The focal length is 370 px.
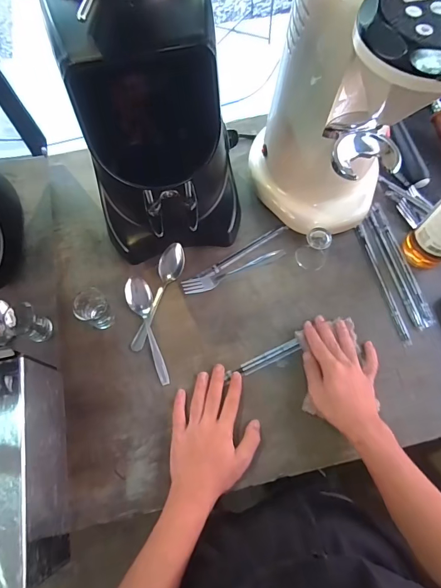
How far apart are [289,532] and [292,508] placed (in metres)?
0.036

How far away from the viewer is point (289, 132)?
1.623 ft

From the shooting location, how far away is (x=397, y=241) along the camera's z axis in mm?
600

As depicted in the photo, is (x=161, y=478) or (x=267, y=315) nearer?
(x=161, y=478)

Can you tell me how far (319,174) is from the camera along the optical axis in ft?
1.699

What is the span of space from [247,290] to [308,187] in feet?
0.582

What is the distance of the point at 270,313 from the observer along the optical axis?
565 millimetres

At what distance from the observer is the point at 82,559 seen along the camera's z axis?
3.962 ft

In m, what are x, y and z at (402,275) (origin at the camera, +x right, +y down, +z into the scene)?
(0.282, -0.029, 0.580)

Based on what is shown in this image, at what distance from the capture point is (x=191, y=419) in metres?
0.499

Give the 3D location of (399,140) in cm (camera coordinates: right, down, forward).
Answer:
(30.4, -26.2, 63.7)

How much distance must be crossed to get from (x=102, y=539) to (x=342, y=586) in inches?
48.11

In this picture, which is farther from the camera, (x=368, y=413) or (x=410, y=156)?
(x=410, y=156)

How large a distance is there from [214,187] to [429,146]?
0.416 metres

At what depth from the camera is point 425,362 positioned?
532 mm

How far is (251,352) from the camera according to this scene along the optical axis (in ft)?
1.789

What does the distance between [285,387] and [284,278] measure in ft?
0.548

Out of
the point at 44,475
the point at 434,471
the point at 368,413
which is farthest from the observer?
the point at 434,471

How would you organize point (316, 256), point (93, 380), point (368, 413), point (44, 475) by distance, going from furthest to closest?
point (316, 256) → point (93, 380) → point (368, 413) → point (44, 475)

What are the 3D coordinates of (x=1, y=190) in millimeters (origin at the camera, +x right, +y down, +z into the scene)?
(-334, -158, 571)

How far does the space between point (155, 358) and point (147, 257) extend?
15.7 centimetres

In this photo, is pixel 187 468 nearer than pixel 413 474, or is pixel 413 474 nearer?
pixel 413 474

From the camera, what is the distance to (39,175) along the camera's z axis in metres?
0.654
